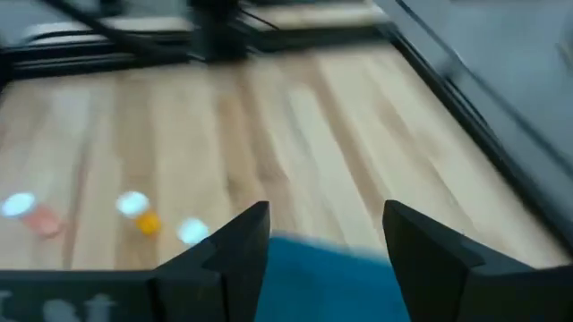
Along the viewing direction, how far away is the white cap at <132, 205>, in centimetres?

It's 30.2 centimetres away.

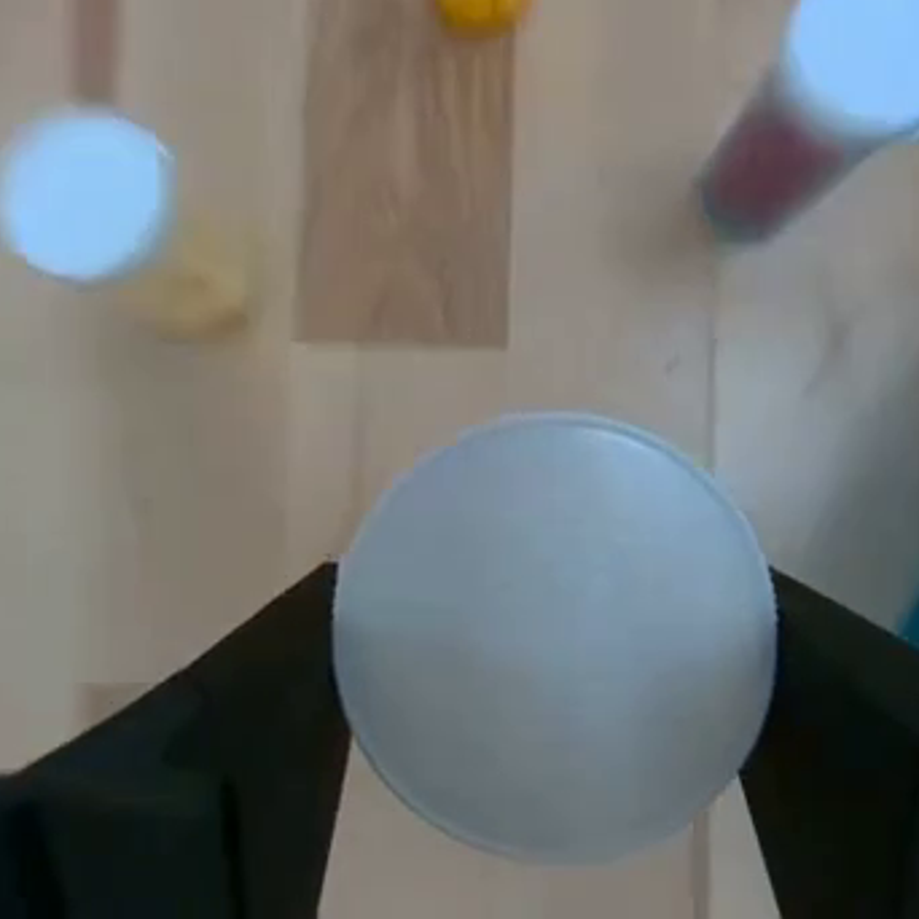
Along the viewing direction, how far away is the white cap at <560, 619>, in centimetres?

It's 9.1 centimetres away.

